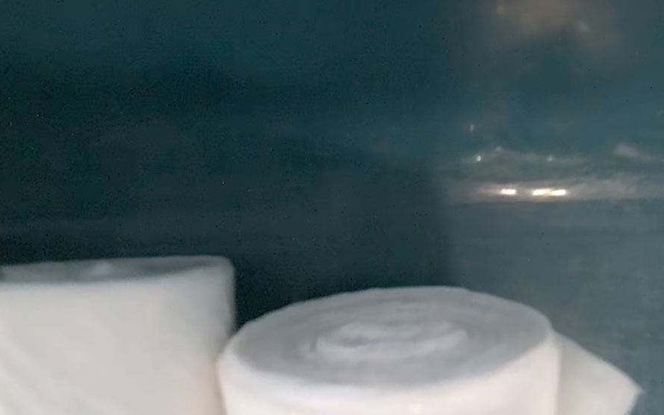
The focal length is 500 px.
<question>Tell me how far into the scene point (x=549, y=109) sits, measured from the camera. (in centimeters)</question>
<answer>It's 9.4 centimeters away.</answer>
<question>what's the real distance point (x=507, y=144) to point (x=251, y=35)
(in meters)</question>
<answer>Roughly 0.053 meters in a straight line.</answer>
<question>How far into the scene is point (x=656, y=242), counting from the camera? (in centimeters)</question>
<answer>It's about 9.2 centimeters away.</answer>
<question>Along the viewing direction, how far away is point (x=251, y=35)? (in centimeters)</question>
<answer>10.3 centimeters or so.</answer>
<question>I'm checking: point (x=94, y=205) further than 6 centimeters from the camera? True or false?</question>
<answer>True.</answer>
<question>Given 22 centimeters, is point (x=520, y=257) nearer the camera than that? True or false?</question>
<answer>True.</answer>
